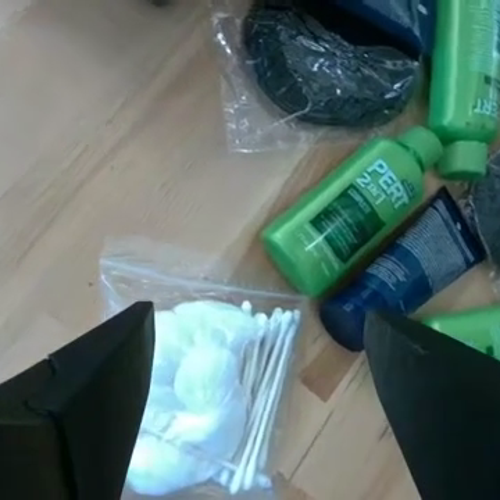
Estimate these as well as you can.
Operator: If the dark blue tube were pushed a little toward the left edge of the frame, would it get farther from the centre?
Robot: no
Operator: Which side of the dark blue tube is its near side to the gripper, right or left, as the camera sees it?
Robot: left
